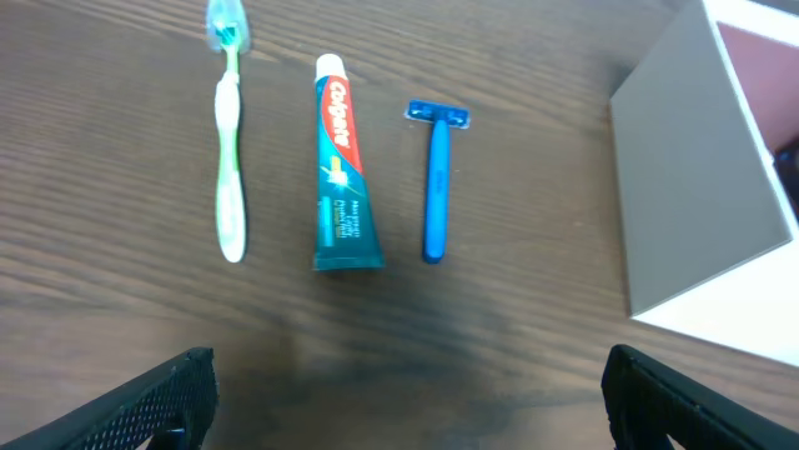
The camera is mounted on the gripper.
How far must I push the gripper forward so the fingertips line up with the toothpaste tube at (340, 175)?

13.7 centimetres

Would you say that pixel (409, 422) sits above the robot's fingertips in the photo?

no

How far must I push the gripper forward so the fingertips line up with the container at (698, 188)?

11.5 centimetres

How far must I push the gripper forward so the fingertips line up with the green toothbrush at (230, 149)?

14.8 centimetres

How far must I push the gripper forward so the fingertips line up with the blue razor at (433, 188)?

14.6 centimetres

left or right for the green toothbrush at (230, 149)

left

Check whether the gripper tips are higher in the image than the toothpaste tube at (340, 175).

no

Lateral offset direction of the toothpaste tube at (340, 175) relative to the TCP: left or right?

left

